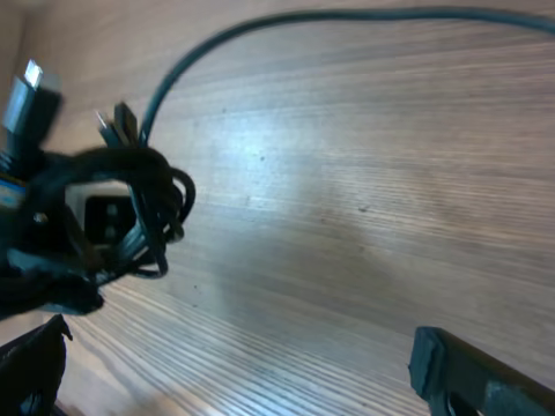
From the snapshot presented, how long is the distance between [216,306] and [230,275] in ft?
0.130

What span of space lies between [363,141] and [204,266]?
22.3 centimetres

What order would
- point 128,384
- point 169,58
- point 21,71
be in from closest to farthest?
1. point 128,384
2. point 169,58
3. point 21,71

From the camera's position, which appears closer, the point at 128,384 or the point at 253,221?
the point at 253,221

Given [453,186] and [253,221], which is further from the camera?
[253,221]

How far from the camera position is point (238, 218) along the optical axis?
414 mm

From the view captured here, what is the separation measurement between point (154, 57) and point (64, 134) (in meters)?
0.252

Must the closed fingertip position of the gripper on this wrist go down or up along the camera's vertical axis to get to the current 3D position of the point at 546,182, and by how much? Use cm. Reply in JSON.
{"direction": "up", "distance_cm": 5.3}

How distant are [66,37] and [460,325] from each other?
79.7 cm

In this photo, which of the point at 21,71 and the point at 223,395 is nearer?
the point at 223,395

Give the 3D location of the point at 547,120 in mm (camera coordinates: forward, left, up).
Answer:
(282, -191, 62)

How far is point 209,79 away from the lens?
466 mm

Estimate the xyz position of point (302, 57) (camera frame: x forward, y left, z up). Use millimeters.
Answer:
(398, -25, 159)

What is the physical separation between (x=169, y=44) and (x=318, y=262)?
377mm

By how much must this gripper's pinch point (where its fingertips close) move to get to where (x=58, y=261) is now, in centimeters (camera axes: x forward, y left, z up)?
(8.9, 10.4, 0.7)

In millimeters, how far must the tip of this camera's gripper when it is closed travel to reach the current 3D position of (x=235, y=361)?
326

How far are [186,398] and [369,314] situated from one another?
24.0 centimetres

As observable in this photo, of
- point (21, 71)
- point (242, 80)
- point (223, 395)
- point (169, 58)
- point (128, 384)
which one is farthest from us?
point (21, 71)

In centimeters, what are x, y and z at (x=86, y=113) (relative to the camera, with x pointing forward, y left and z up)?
(61.2, 32.8, 16.1)

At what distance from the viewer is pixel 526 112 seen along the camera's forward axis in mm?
289

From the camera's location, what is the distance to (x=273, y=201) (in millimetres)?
393

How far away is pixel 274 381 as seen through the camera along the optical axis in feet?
1.200

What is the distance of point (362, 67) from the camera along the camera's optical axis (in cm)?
36.1

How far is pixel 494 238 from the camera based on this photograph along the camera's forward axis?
28.9 centimetres

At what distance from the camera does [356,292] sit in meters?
0.336

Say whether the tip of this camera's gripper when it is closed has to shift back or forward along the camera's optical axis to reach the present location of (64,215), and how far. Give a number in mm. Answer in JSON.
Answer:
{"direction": "forward", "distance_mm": 105}

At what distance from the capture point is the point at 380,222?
333mm
